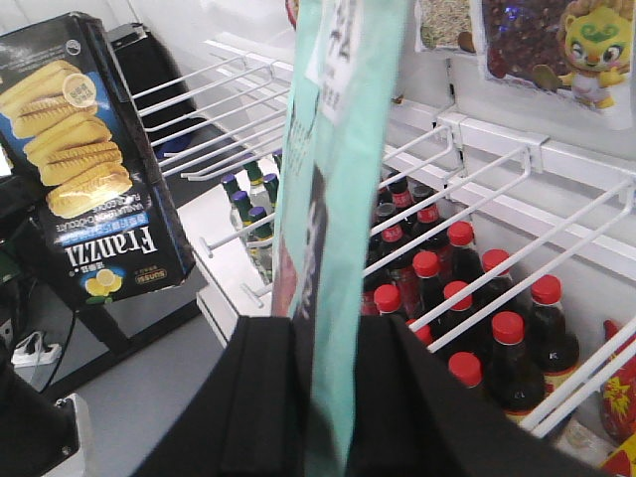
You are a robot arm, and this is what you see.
Query: Relative to the camera, is the spot at pixel <528, 303> nearer than the spot at pixel <323, 223>? Reply YES or NO.
Result: NO.
Query: Relative to the camera, is the spot at pixel <633, 207> nearer than the spot at pixel <590, 54>? Reply YES or NO.
Result: NO.
Query: Relative to the camera, is the spot at pixel <152, 410> nearer than the spot at pixel <469, 227>? Reply YES or NO.
Result: NO.
Query: Distance, the spot at pixel <528, 303> to the spot at pixel <633, 207>? Don't use digits.
Result: One hundred eighty-eight millimetres.
Query: the spot at pixel <431, 117> further than 1000 millimetres from cam
Reply YES or NO.
Result: NO.
Query: how far away is the spot at pixel <431, 117> from the spot at pixel <323, 223>
Don't use digits.
Result: Five hundred fifty-two millimetres.
Query: The spot at pixel <152, 410> is how far from the spot at pixel <590, 54>? Don't use digits.
Result: One thousand four hundred forty-two millimetres.
